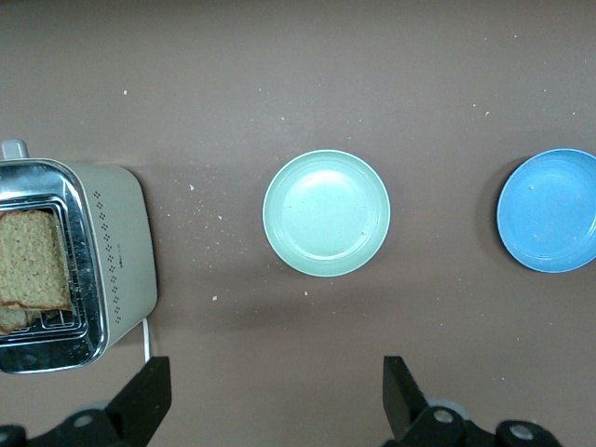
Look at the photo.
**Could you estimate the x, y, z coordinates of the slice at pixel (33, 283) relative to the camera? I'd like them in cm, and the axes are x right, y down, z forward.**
[-28.9, 6.1, 38.7]

